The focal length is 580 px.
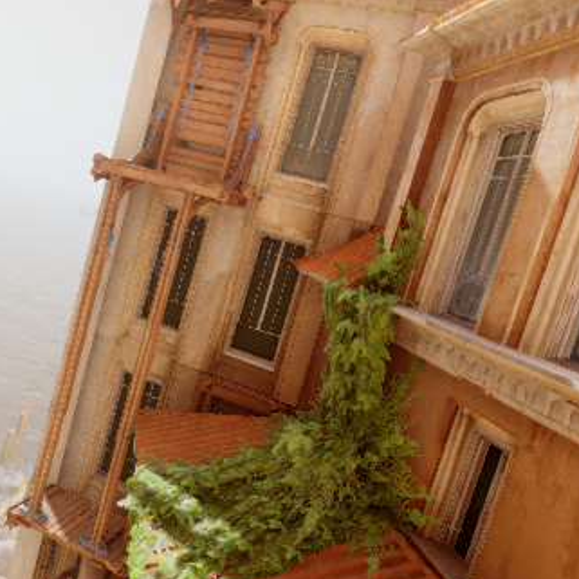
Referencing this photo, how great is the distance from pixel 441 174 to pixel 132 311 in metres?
7.28

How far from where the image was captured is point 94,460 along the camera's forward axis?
510 inches

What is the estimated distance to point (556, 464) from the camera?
5.73m

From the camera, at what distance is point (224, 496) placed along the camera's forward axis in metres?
8.23

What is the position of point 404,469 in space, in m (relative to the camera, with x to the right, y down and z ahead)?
(1.40, 2.31, 7.76)

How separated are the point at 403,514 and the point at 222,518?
2.31 m

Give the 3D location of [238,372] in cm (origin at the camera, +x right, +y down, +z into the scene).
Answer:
(-114, 175, 1218)

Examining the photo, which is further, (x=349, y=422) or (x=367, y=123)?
(x=367, y=123)

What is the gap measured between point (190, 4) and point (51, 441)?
944cm

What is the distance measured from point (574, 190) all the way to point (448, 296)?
2443 mm

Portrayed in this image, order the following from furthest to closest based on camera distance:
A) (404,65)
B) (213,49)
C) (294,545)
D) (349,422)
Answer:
(213,49) → (404,65) → (349,422) → (294,545)

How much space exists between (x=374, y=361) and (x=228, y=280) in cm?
452

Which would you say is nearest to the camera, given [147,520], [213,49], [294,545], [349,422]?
[294,545]

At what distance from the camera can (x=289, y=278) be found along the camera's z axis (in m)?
12.1

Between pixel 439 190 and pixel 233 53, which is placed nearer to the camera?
pixel 439 190

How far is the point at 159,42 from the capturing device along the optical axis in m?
12.0

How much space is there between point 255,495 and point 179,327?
5.28 metres

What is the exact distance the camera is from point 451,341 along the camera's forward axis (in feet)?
23.1

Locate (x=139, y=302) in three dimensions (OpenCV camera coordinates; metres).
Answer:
(-3.44, 0.29, 12.67)

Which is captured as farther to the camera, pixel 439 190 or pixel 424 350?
pixel 439 190

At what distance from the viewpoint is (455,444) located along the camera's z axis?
7283 millimetres

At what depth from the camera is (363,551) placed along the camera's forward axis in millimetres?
7072

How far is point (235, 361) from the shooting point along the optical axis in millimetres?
12208
